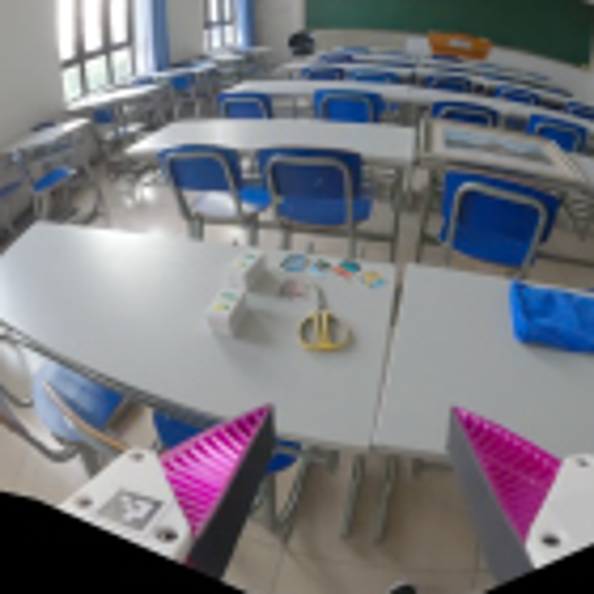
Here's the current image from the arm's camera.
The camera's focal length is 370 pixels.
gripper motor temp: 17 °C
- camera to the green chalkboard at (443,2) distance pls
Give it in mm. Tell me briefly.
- Estimated at 4416 mm.
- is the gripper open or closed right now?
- It's open, with a wide gap between the two jaws.
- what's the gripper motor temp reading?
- 17 °C
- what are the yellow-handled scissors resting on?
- They're lying on the white desk nearest the gripper.
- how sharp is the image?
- Soft and fairly blurry, low-res
